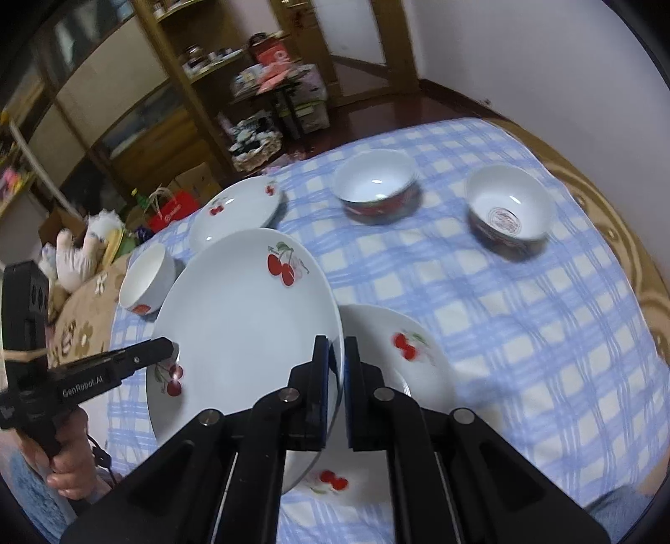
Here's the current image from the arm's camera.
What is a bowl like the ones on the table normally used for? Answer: It is normally used for holding food such as rice or soup.
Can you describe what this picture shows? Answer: A hand-held black gripper holds a white plate with a cherry design above a table with a blue and white checked cloth, where other plates and bowls are set out.
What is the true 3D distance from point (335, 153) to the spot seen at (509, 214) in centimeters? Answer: 31.5
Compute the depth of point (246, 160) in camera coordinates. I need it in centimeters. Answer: 114.9
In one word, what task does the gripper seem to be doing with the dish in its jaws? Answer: Grasping
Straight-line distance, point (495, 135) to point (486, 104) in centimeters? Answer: 124.4
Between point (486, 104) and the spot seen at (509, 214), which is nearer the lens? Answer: spot seen at (509, 214)
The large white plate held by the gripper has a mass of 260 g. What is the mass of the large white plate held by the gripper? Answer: 260 g
